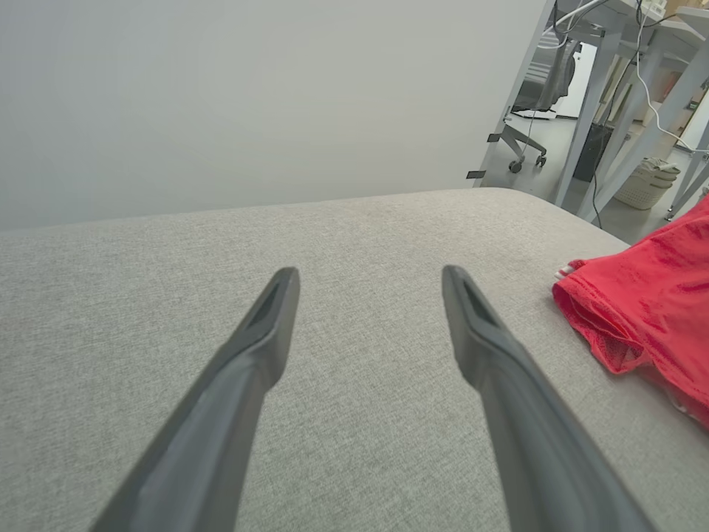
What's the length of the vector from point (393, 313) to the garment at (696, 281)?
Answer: 25.3 centimetres
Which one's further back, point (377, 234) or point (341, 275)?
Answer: point (377, 234)
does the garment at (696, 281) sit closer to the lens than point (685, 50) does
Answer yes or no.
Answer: yes
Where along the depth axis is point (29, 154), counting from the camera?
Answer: 43.6 centimetres
